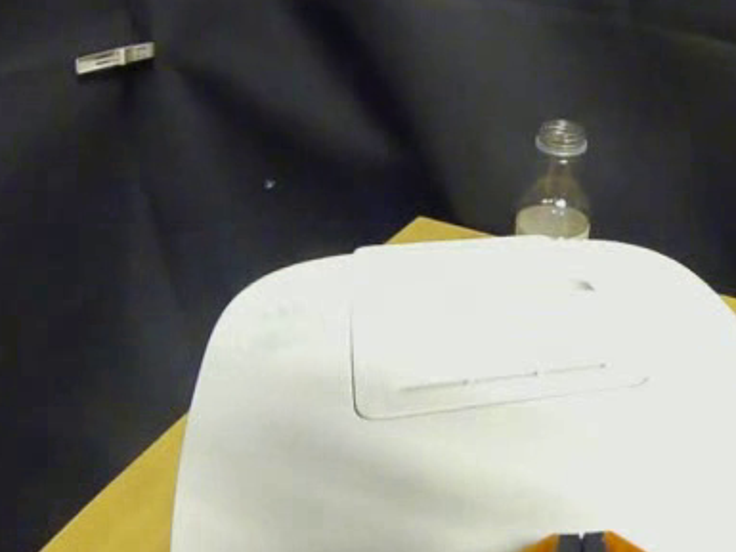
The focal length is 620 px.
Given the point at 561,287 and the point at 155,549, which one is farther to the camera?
the point at 155,549

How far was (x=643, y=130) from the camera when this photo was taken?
0.518m

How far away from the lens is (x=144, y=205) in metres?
0.770

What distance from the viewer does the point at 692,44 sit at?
17.93 inches

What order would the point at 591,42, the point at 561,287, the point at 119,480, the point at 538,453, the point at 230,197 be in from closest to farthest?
the point at 538,453
the point at 561,287
the point at 119,480
the point at 591,42
the point at 230,197

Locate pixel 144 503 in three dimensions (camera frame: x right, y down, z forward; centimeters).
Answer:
(-15.8, 16.1, 35.9)

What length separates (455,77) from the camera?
570mm

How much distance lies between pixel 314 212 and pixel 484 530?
1.992 feet

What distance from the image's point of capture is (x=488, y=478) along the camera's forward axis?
183 mm

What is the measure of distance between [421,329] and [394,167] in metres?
0.435

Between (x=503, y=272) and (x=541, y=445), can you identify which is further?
(x=503, y=272)

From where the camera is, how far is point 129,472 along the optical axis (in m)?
0.382

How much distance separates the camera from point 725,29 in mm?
432

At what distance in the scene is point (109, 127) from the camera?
70.0 cm

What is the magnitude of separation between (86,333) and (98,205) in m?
0.185

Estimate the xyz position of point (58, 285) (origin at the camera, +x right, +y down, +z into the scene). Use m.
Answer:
(-0.406, 0.012, 0.714)

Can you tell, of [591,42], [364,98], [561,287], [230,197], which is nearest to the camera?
[561,287]

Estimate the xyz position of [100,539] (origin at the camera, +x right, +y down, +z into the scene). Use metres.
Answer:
(-0.188, 0.181, 0.333)

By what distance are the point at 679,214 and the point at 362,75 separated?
366 mm

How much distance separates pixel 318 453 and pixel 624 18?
1.626ft

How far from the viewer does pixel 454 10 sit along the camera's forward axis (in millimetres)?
537

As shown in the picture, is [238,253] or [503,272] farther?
[238,253]

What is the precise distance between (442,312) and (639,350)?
0.085 metres
